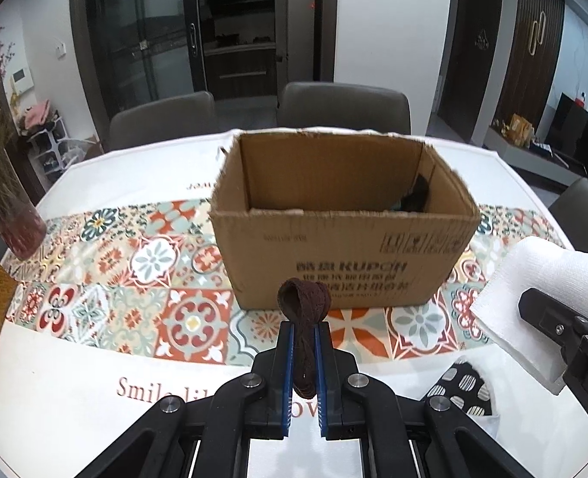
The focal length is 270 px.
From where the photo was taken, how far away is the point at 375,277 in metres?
0.251

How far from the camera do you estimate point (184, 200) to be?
1.530 feet

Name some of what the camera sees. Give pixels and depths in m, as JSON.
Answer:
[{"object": "folded dark brown cloth", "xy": [305, 304], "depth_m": 0.117}, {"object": "black-and-white spotted cloth", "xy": [461, 385], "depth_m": 0.205}, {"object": "open cardboard box", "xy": [341, 245], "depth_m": 0.216}]

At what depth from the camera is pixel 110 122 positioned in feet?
4.702

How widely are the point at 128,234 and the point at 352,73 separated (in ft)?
4.397

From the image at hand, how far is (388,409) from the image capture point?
60 mm

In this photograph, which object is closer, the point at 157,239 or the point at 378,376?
the point at 378,376

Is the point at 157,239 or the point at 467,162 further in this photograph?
the point at 467,162

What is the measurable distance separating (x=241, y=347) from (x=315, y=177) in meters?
0.226

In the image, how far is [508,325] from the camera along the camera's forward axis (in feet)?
0.369

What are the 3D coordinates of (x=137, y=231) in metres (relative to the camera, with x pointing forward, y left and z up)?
(0.415, 0.278, 0.018)

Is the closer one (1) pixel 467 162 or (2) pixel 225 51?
(1) pixel 467 162

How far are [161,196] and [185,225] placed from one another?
0.125m

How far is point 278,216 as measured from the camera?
0.194 metres

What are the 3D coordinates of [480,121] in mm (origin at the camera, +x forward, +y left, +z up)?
(2137, -1971, 1323)

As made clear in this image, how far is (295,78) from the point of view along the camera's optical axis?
1.435 meters

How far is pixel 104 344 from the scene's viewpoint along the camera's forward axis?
26.9cm

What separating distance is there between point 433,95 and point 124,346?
5.654 ft
